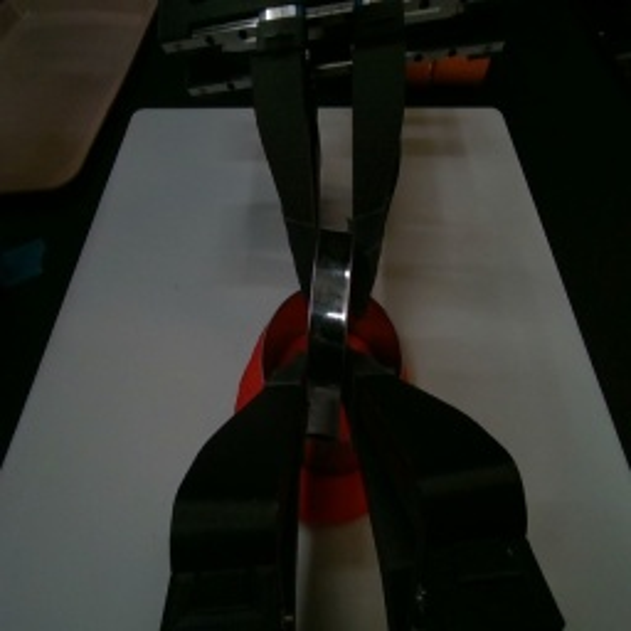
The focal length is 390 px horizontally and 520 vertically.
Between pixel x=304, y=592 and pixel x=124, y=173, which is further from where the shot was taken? pixel x=124, y=173
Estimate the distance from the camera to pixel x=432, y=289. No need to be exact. 19 centimetres
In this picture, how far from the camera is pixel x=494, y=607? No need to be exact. 6 centimetres
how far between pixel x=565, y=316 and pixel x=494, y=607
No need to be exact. 15 centimetres
